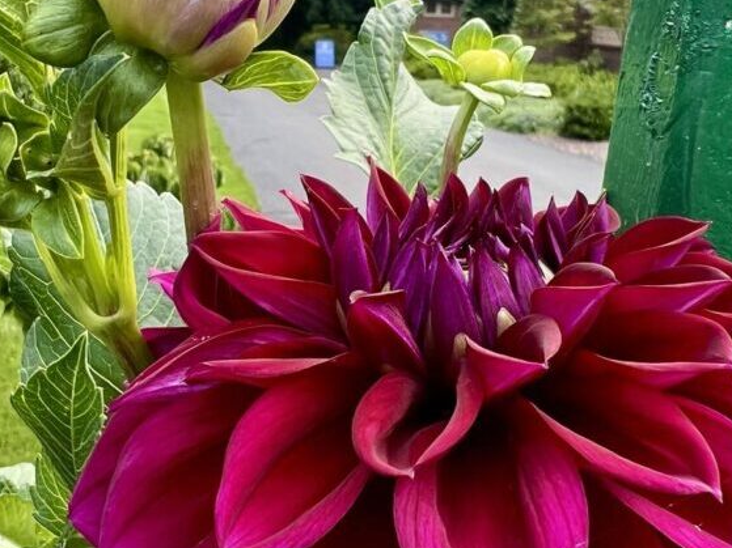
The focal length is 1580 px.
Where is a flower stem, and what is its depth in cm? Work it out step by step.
Position in the image: (191, 153)
Edge pixels: (173, 69), (201, 230)
Apparent size = √((201 - 173)² + (230 - 69)²) = 163 px
Actual size ≈ 4.7 cm
Distance = focal length × actual size / apparent size = 1580 × 4.7 / 163 = 45.6 cm
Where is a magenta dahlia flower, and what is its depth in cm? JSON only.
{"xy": [464, 489], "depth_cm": 40.3}
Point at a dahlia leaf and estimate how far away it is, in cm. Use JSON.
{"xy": [388, 101], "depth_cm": 58.1}
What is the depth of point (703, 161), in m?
0.532
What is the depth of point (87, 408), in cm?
46.7
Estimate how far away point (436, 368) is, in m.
0.435
